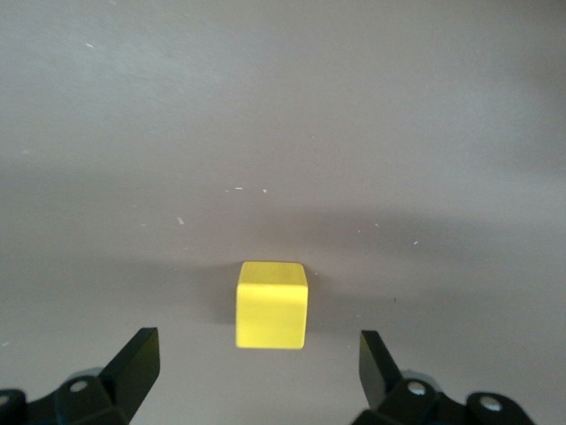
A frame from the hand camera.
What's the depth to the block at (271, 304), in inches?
approximately 9 in
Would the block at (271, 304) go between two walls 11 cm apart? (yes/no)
yes
